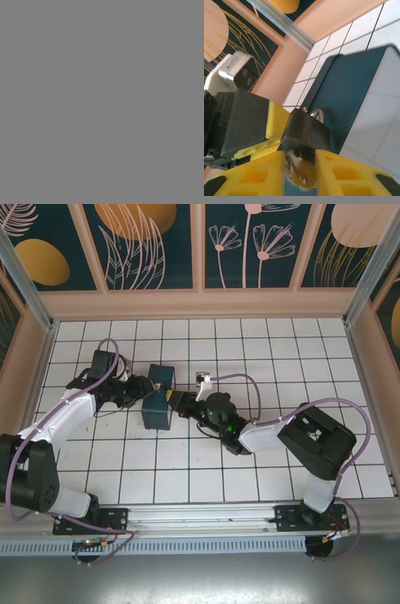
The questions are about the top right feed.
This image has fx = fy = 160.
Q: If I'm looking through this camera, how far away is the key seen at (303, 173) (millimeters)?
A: 90mm
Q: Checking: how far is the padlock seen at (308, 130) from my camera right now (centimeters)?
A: 10.1cm
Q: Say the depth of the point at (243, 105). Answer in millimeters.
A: 138mm
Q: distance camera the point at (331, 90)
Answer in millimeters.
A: 155mm
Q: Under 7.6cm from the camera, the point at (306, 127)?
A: no
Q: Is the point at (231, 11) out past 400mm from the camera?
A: yes
